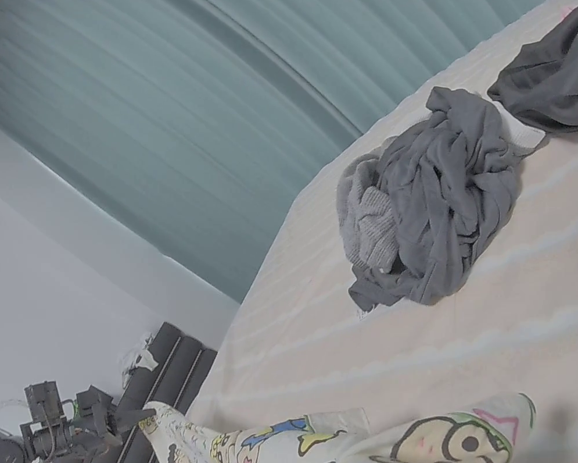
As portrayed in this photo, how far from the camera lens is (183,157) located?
1818 mm

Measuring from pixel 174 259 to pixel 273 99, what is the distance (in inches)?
58.70

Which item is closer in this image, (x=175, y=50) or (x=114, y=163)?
(x=175, y=50)

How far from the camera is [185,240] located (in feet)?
7.285

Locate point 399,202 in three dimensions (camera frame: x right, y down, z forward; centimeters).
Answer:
(10.3, -3.1, 27.8)

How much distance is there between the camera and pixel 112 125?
1789 millimetres

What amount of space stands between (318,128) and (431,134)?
1.261 m

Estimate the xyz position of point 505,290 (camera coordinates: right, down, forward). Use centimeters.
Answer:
(16.6, 3.8, 19.2)

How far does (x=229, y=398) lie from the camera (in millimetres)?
493

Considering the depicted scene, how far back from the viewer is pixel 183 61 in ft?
4.729

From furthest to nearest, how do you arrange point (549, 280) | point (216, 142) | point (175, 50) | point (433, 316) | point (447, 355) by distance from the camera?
1. point (216, 142)
2. point (175, 50)
3. point (433, 316)
4. point (447, 355)
5. point (549, 280)

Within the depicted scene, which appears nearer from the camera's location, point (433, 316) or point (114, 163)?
point (433, 316)

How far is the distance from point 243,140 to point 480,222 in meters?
1.543

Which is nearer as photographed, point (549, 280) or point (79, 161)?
point (549, 280)

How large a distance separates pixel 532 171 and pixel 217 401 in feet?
2.054

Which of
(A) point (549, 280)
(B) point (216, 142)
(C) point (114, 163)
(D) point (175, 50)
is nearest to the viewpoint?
(A) point (549, 280)

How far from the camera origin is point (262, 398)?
39.4 cm

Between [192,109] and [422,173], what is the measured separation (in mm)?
1594

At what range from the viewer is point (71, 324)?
1748mm

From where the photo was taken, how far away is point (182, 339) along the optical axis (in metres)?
2.069

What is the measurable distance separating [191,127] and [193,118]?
5.4cm

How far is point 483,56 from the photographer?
663 millimetres

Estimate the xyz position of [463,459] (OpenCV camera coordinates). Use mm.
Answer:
(53, 67, 64)
